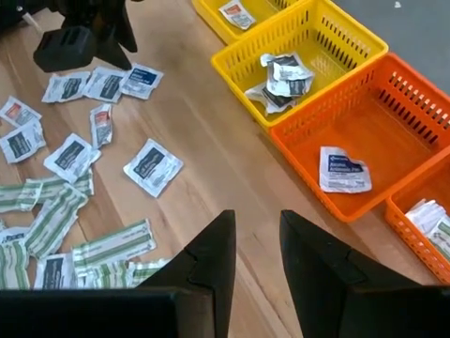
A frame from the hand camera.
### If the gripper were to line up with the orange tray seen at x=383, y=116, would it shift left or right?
right

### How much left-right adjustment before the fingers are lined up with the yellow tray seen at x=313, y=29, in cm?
right by 8.8 cm

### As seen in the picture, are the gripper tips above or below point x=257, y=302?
above

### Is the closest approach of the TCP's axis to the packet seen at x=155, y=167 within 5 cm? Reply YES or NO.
NO

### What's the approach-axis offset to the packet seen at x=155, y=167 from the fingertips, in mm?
235 mm

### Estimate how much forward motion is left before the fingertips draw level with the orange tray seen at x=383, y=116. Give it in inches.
9.4 in

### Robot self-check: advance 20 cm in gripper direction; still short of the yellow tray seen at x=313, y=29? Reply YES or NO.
YES

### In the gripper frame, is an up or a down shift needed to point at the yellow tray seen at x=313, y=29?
up

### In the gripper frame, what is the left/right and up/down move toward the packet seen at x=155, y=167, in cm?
left by 10.2 cm, down by 6.6 cm

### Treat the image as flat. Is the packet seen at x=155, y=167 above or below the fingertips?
above

